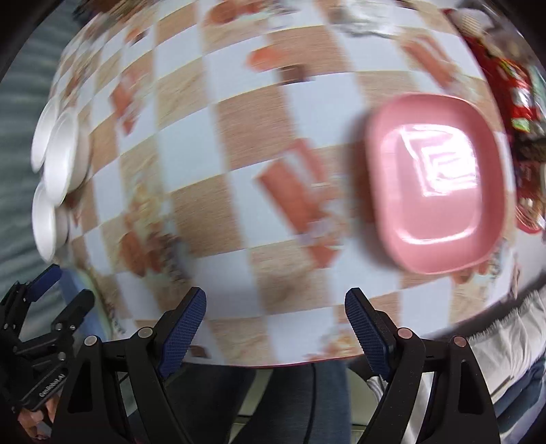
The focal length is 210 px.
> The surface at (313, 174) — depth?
15.0cm
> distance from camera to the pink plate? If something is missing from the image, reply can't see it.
13.1cm
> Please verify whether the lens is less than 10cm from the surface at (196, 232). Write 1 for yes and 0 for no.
0
